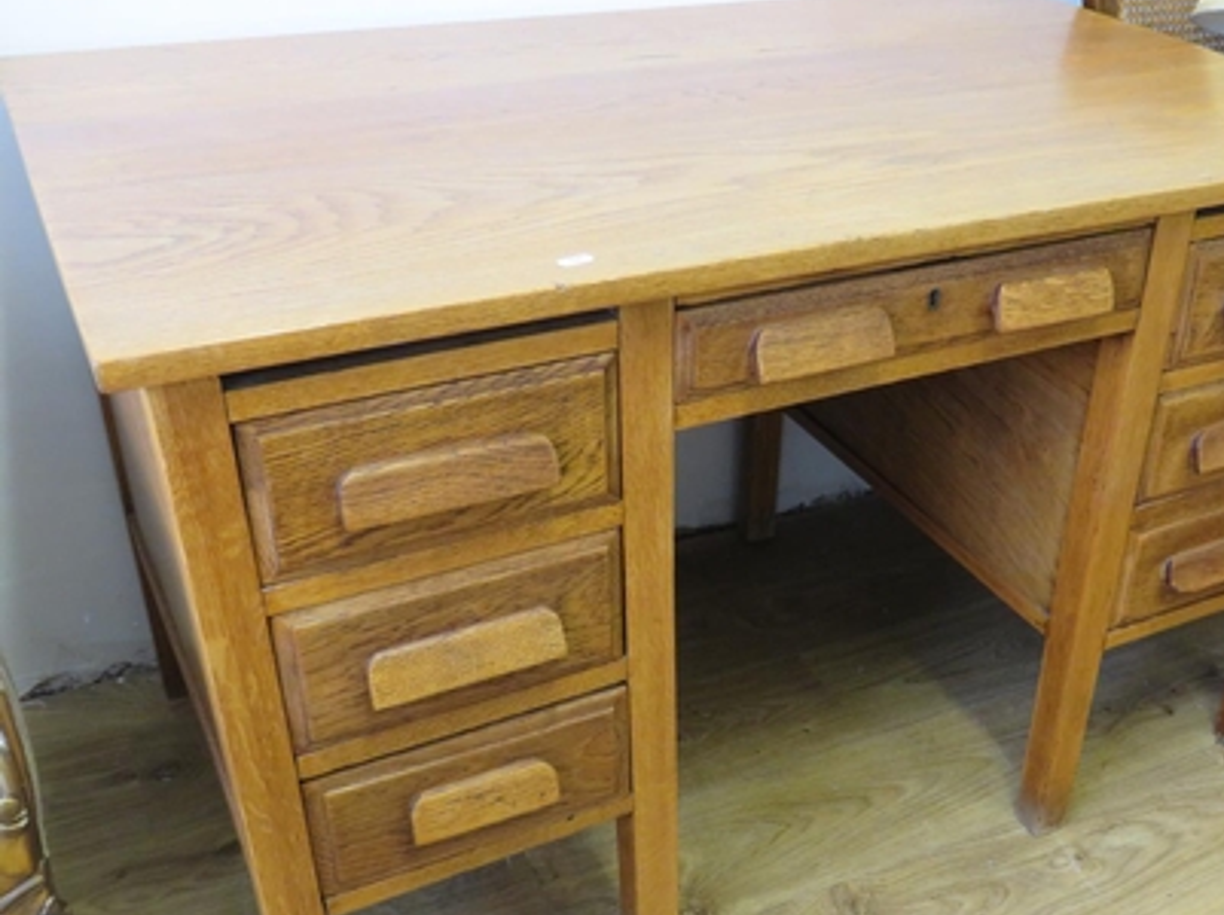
Q: how far away is the wooden drawer front at (901, 312) from the camera in this shot
Measure in m.
A: 2.06 m.
Q: how long the wooden drawer front at (901, 312) in real life
Measure in m.
A: 0.45 m.
Q: Estimate, in the real 3D scene, the distance from the wooden drawer front at (901, 312) to the tapered wooden leg at (236, 693). Measure in m.
A: 0.72 m.
Q: What's the end-to-end length of the drawer handle at (447, 480) in m?
A: 0.19 m.
Q: At what distance from the camera does the drawer handle at (447, 480) appear in m?
A: 1.88 m.
